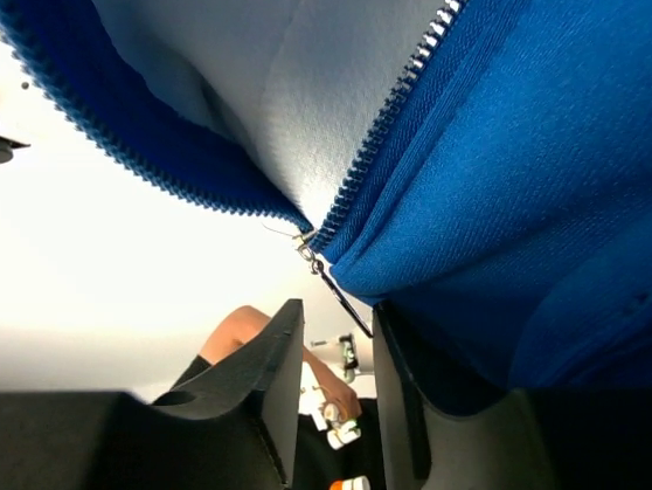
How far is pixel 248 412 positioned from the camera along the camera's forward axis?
0.07 meters

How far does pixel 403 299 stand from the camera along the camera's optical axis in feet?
0.41

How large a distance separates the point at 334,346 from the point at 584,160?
1.04 meters

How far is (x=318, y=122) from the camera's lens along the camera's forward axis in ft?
0.34

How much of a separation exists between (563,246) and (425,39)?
0.05m

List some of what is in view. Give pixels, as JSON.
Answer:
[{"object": "zipper slider", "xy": [310, 245]}]

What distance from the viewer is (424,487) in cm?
6.2

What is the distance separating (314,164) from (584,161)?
0.06 metres

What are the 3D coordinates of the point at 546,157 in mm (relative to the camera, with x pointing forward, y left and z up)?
(80, -39, 16)

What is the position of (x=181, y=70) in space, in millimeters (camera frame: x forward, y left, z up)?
(117, 36, 44)

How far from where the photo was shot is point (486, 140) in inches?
3.32

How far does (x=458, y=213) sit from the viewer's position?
94mm

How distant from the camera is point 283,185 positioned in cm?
12.2

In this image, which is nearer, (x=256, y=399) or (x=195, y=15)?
(x=256, y=399)

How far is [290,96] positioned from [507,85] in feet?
0.16

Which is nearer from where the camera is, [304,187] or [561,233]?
[561,233]

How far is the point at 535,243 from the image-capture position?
9.3 cm

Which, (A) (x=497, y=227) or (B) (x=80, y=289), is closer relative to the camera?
(A) (x=497, y=227)
